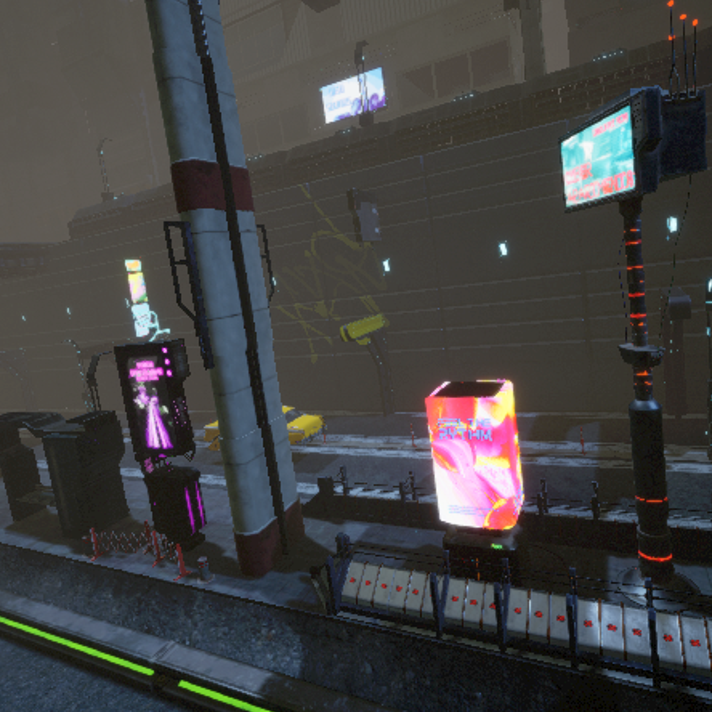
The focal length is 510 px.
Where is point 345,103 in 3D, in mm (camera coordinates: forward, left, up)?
(39027, 865, 19689)

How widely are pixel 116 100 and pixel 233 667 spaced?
51.9m

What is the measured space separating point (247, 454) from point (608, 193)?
9.53 metres

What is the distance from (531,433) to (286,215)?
1584 cm

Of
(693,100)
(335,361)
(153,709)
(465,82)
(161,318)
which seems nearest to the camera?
(693,100)

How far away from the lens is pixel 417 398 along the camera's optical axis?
25.5 meters

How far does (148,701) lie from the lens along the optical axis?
11.0 m

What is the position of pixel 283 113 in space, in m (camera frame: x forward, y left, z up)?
(41.75, 6.14, 20.34)

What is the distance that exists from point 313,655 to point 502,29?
37.5 m

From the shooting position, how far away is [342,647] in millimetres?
10969

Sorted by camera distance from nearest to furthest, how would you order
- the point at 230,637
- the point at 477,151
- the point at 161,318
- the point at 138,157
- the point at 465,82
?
the point at 230,637 → the point at 477,151 → the point at 161,318 → the point at 465,82 → the point at 138,157

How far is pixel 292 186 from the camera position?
84.8 ft

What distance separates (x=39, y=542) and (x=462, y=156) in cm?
2157

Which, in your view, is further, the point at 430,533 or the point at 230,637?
the point at 430,533

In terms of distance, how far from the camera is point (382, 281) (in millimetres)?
25003

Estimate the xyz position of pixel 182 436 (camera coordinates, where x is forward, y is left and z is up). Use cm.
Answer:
(1422, 486, -222)

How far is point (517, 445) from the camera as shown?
64.2 feet

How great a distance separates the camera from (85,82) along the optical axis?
46.5 meters

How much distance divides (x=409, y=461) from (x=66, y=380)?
2976 cm

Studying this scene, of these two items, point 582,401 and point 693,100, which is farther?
point 582,401

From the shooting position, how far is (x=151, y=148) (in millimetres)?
47966

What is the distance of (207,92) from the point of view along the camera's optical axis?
11.8 meters

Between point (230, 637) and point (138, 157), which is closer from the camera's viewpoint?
point (230, 637)
